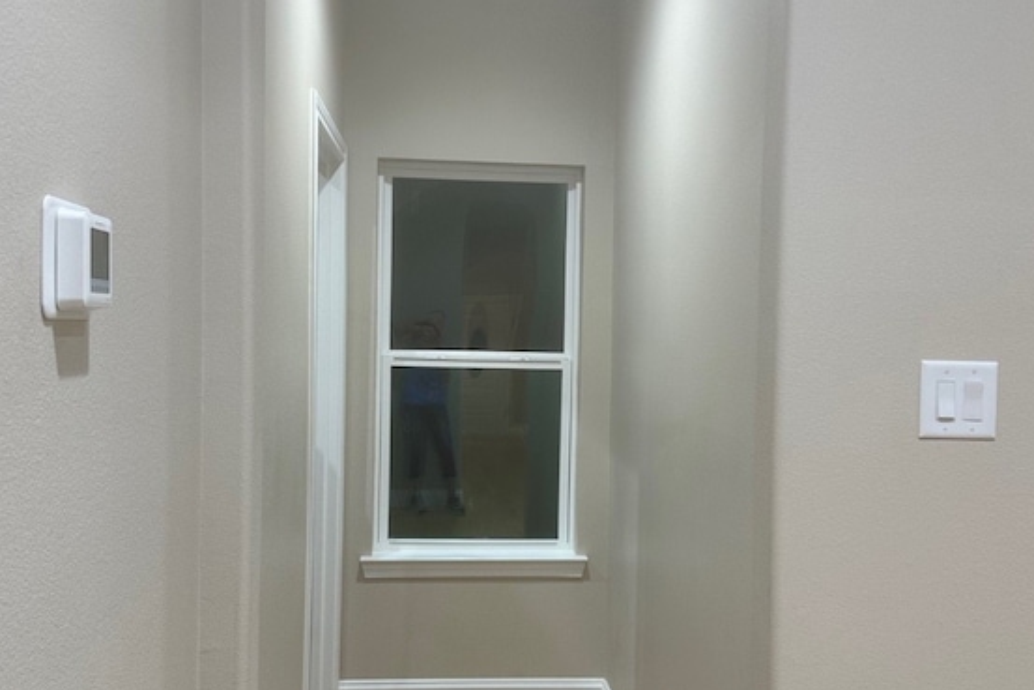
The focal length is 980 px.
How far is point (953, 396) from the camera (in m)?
1.547
